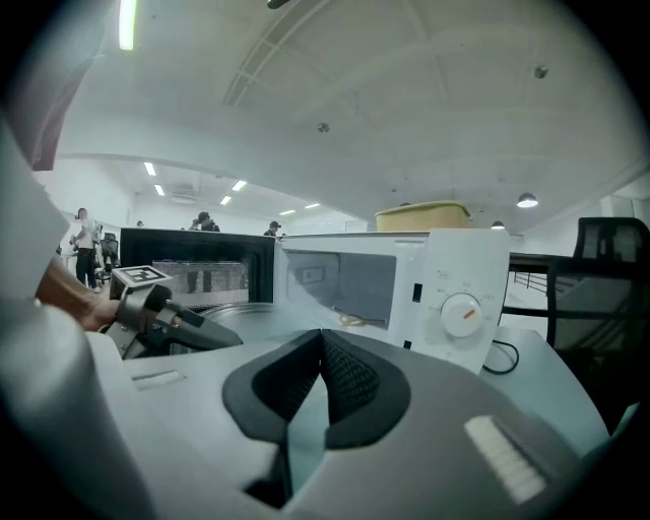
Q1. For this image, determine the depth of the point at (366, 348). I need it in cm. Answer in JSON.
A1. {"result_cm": 7.8}

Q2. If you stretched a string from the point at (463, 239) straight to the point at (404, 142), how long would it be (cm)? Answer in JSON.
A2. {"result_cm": 364.3}

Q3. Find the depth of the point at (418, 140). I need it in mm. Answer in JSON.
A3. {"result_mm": 2350}

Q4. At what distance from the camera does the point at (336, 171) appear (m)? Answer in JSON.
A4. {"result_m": 3.192}

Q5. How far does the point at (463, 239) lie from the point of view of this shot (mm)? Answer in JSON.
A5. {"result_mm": 130}

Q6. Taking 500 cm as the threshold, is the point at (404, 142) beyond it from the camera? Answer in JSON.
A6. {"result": false}

